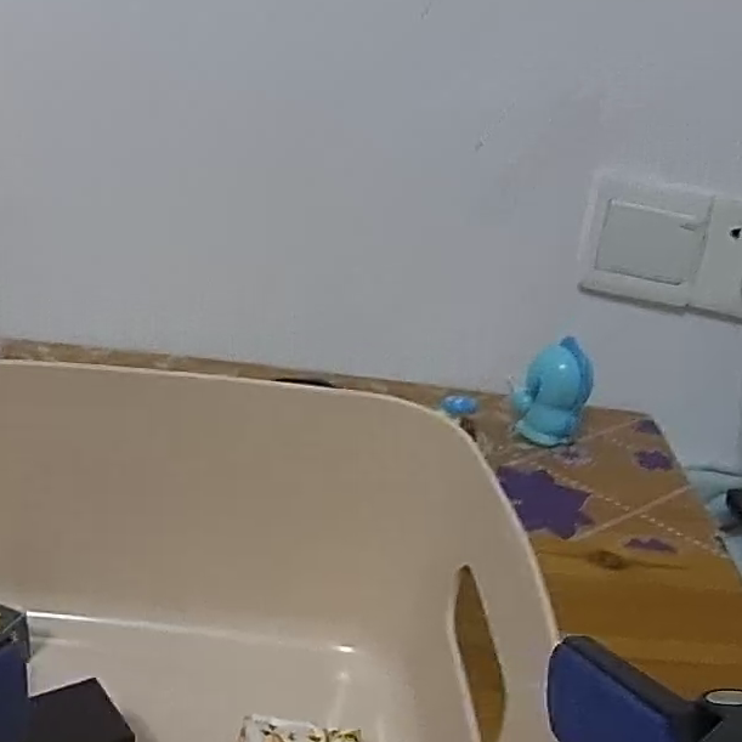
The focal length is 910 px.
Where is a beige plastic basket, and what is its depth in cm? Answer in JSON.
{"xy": [214, 547], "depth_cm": 37.5}
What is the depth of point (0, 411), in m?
0.350
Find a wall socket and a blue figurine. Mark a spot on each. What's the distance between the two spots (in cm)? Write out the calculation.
Wall socket: at (666, 244), depth ≈ 61.3 cm
Blue figurine: at (558, 388), depth ≈ 58.1 cm
Difference across the image ≈ 14.5 cm
Depth difference = 61.3 - 58.1 = 3.2 cm
Distance = √(difference across the image² + depth difference²) = √(14.5² + 3.2²) = 14.8 cm
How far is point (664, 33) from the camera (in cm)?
54.8
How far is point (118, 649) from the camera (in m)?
0.374
